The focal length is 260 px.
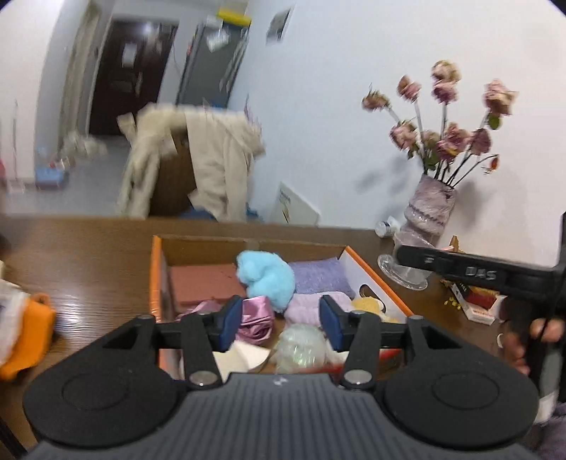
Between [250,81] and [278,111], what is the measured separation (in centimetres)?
78.2

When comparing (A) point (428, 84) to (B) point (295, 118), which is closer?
(A) point (428, 84)

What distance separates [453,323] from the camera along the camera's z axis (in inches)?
18.38

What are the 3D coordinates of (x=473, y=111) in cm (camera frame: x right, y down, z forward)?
(59.1, -38.8, 59.1)

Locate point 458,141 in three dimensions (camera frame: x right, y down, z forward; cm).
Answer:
(41.6, -22.4, 49.6)

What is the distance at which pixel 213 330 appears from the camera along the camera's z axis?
0.097m

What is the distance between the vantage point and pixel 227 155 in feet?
3.234

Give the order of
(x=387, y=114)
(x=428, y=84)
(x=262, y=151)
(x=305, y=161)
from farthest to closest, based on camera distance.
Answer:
(x=305, y=161), (x=262, y=151), (x=387, y=114), (x=428, y=84)

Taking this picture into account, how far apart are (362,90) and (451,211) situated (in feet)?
2.220

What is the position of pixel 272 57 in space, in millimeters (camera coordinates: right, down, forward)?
(-83, -1431, 1765)

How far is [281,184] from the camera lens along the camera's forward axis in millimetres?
1594

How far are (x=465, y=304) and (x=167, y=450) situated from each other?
692 millimetres

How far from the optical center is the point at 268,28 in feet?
5.919

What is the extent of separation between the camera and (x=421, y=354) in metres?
0.066

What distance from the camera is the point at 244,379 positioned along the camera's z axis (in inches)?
2.33

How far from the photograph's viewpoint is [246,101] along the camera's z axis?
2.156 metres

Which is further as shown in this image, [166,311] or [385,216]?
[385,216]

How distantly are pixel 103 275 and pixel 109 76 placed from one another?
14.617 feet

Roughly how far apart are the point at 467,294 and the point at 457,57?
0.769m

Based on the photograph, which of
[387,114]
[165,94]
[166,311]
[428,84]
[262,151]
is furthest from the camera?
[165,94]

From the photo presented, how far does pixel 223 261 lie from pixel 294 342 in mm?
175

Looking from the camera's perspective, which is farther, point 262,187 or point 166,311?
point 262,187

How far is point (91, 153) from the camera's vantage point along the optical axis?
8.823 feet
